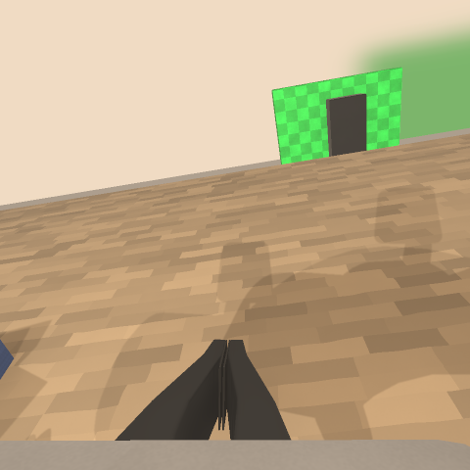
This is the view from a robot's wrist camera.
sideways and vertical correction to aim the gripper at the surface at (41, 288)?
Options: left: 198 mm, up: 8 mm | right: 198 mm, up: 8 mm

left: 198 mm, up: 8 mm

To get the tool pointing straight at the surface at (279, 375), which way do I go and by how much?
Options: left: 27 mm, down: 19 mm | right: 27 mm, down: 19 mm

right: 27 mm, down: 19 mm

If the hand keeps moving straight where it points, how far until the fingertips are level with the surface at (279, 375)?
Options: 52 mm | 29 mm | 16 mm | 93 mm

29 mm

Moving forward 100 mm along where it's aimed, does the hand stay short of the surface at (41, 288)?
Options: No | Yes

Yes

